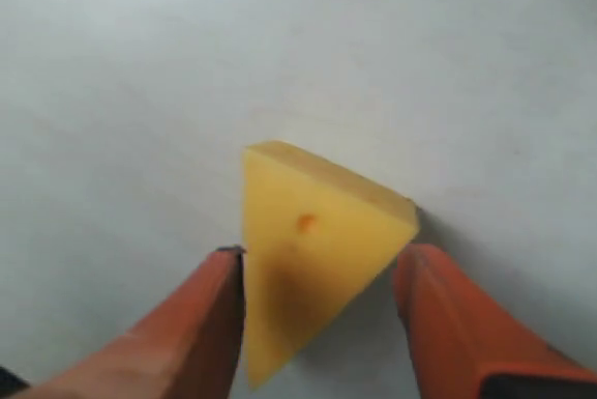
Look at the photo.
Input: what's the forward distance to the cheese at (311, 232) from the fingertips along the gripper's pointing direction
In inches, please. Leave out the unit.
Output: 0.8
